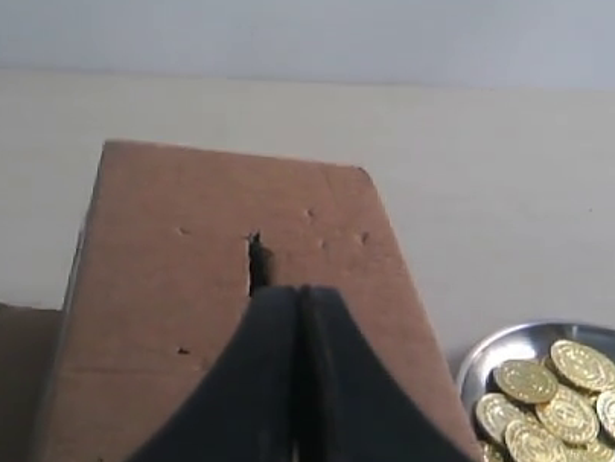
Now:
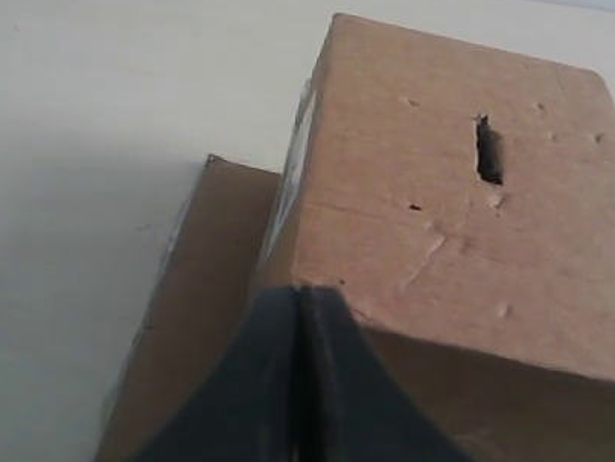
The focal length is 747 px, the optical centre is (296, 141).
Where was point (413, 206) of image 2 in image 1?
[181, 351]
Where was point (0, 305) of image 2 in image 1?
out of view
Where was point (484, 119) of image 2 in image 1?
[256, 237]
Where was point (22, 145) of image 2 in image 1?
out of view
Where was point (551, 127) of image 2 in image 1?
[321, 235]
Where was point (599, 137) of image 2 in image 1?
[365, 238]
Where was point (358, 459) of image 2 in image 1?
on the gripper
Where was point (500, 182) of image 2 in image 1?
hidden
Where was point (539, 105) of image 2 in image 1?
[310, 214]
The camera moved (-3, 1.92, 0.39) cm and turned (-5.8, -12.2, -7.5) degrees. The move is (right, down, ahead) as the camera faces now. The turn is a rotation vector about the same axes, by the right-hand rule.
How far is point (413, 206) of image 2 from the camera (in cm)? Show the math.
Match in image 1: (181, 351)
Lens distortion: small
Without the rotation = (181, 351) rotated by (5.8, 12.2, 7.5) degrees = (321, 263)
Disparity in x = 321 - 413 = -92 px
Pixels from centre = 321 - 296 = 25 px
Depth = (focal length · move right - pixels from centre · move ahead) / disparity = (747 · (-3) - 25 · 0.39) / (-92) = (-2241 - 9.75) / (-92) = -2250.75 / (-92) = 24.5 cm
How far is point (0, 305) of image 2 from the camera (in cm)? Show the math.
Match in image 1: out of view, so can't triangulate
Depth by eye ≈ 31.7 cm
